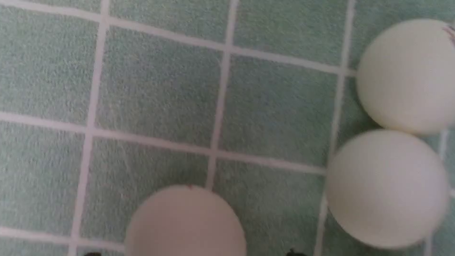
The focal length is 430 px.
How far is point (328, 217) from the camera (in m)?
0.17
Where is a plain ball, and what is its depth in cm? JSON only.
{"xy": [387, 175], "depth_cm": 14.4}
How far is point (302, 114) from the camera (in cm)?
16.8
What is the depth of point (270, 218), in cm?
16.6
